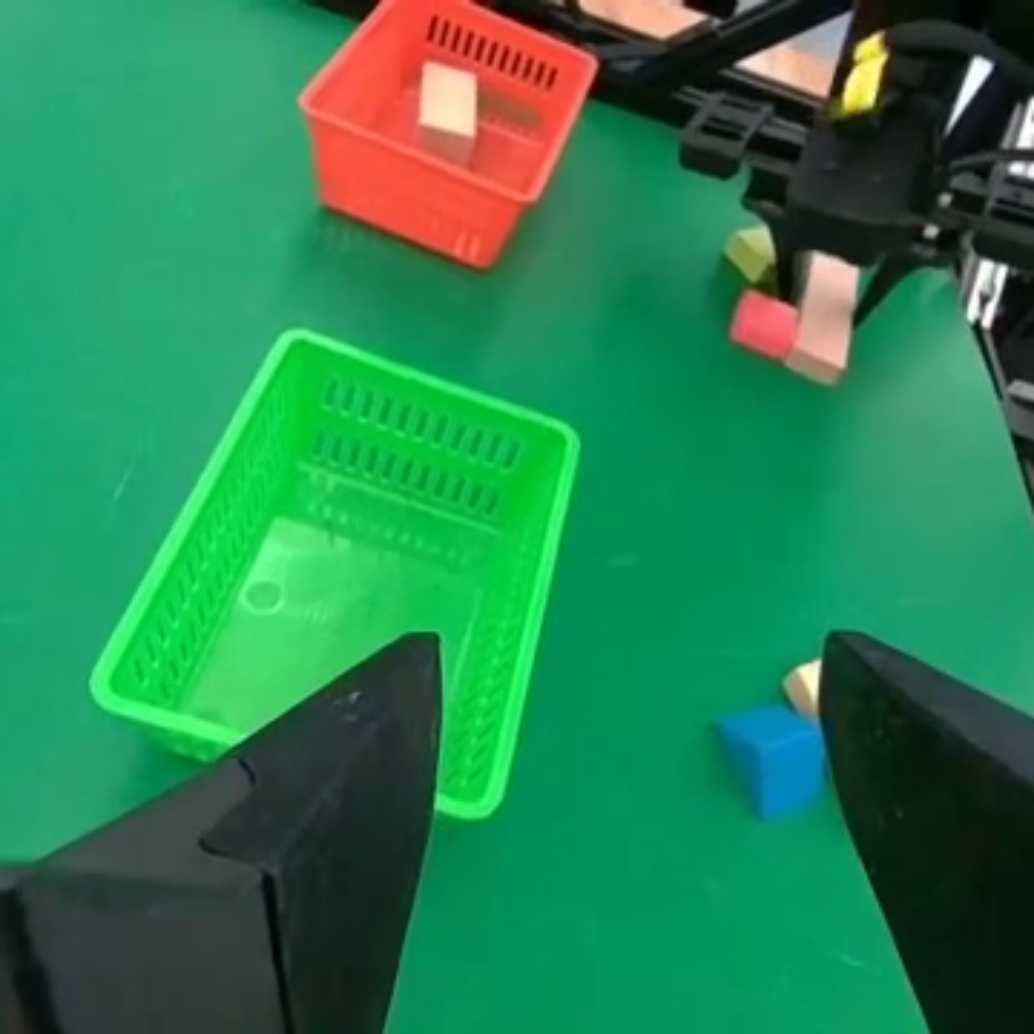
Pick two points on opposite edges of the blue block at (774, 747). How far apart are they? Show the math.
True size ≈ 3.8 cm
Edges: (761, 708), (795, 809)
Size in pixels = √((795 − 761)² + (809 − 708)²) = 107 px
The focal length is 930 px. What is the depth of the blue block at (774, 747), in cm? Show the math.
Distance = focal length × true size / size in pixels = 930 × 3.8 / 107 = 33.0 cm
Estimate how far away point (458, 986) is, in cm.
27.3
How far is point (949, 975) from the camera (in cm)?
7.9
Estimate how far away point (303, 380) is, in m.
0.329
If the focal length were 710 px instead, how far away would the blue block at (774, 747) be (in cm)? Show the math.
Distance = focal length × true size / size in pixels = 710 × 3.8 / 107 = 25.2 cm
